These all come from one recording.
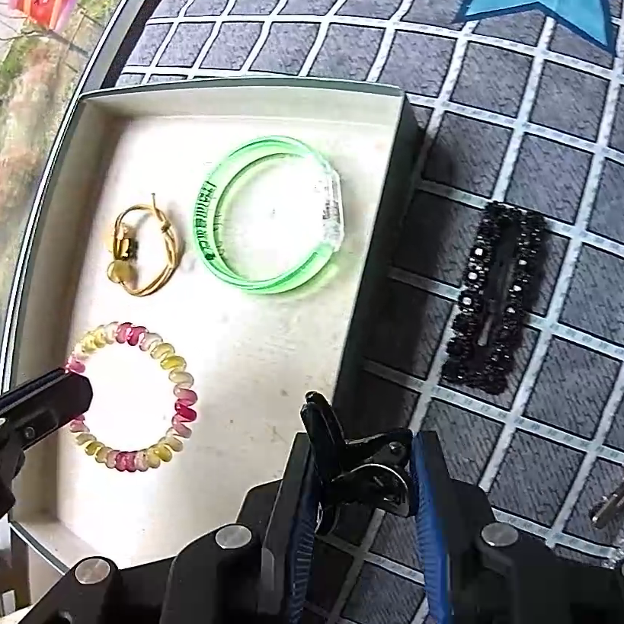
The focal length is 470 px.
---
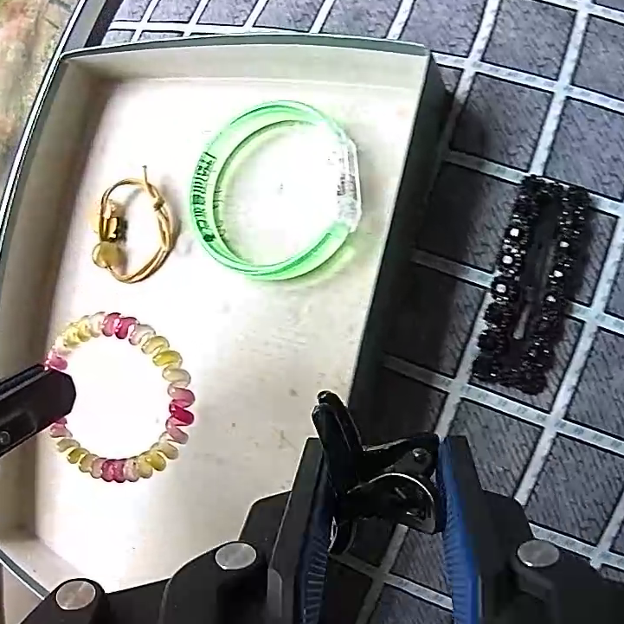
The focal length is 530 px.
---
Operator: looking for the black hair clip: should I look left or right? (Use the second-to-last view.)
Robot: right
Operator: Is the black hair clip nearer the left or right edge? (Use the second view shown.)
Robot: right
